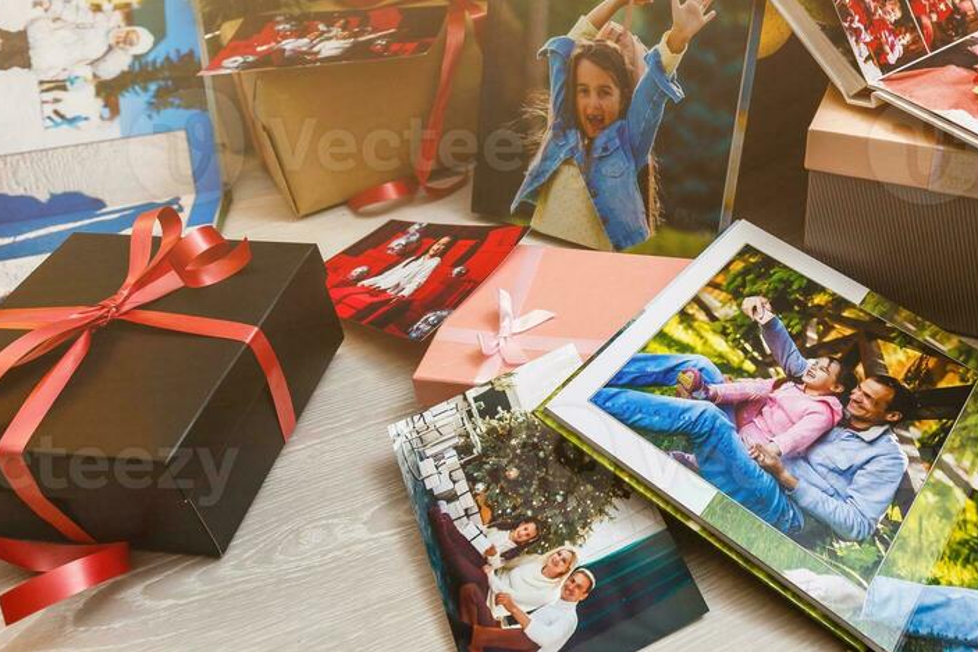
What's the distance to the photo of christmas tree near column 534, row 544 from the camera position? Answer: 47.9 cm
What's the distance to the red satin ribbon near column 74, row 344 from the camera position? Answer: 50.0 cm
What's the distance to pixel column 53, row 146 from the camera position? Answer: 70.6 cm
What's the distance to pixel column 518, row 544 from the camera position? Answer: 47.9 cm
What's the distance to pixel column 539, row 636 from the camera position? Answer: 45.2 cm
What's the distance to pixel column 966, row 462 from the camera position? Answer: 49.7 cm
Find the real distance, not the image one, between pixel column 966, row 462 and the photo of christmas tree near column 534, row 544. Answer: 19.3 cm
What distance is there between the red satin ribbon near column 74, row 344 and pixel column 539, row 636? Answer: 24.4 cm
